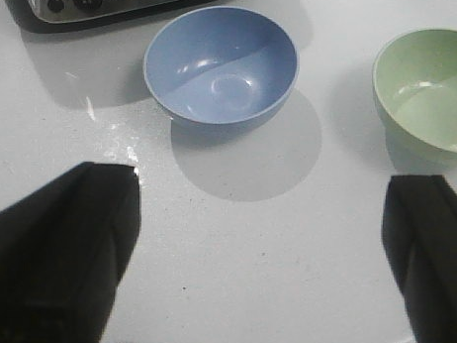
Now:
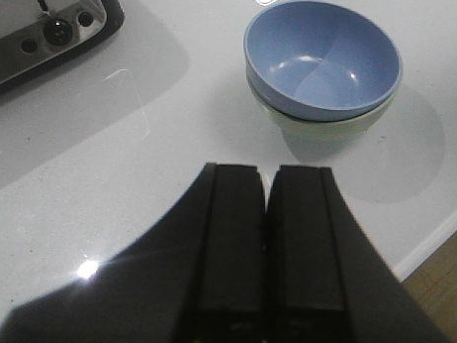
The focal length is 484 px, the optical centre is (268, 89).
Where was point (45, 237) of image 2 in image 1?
[151, 165]
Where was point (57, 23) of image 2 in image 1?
out of view
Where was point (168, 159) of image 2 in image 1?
[273, 128]
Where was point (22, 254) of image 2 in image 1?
hidden
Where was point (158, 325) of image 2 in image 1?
on the gripper
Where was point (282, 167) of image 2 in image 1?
on the gripper
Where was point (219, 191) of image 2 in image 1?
on the gripper
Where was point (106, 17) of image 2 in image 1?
out of view
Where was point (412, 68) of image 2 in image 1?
out of view
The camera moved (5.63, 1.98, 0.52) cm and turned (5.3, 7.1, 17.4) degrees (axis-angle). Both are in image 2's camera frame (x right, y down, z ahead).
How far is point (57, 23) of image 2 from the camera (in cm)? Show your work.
Same point in image 1: out of view, so can't triangulate
Estimated depth ≈ 48.6 cm
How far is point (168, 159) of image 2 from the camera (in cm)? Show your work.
Same point in image 1: (273, 128)
Lens distortion: small
Corrected for the turn = (273, 128) rotated by (-5.3, -7.1, -17.4) degrees = (232, 179)
Disparity in x = 232 - 168 = 64 px
Pixels from centre = 232 - 268 = -36 px
Depth = (focal length · move right - pixels from centre · move ahead) / disparity = (484 · 5.63 - (-36) · 0.52) / 64 = (2724.92 - (-18.72)) / 64 = 2743.64 / 64 = 42.9 cm
